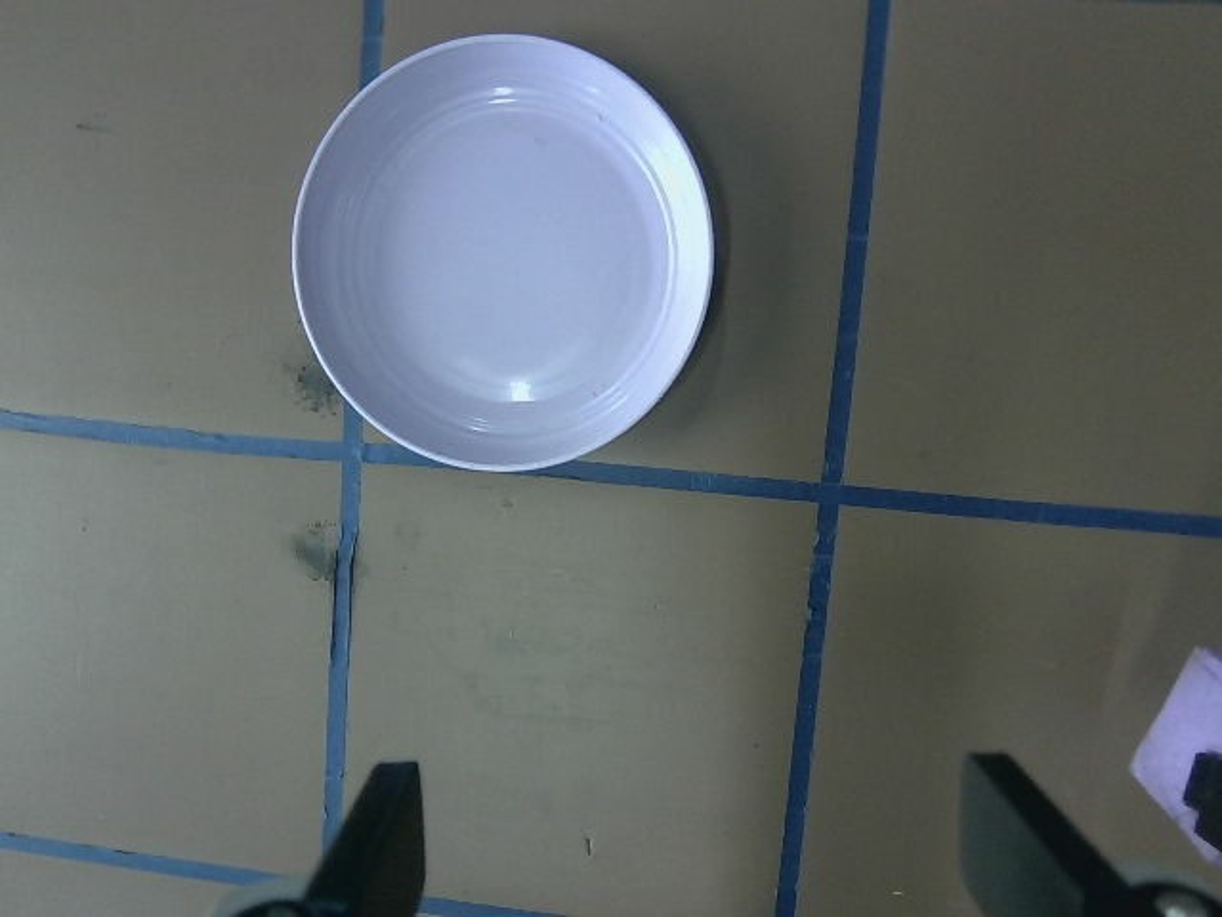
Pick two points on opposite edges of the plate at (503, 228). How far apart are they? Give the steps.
Physical span ≈ 19.6 cm
Edge pixels: (293, 252), (711, 252)
Span in the image = 711 − 293 = 418 px
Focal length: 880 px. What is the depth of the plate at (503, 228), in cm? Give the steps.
Distance from the camera = focal length × physical span / span in the image = 880 × 19.6 / 418 = 41.3 cm
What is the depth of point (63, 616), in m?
0.474
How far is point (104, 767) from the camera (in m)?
0.479
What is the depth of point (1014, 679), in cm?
42.2
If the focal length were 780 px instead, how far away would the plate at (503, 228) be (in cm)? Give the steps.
Distance from the camera = focal length × physical span / span in the image = 780 × 19.6 / 418 = 36.6 cm
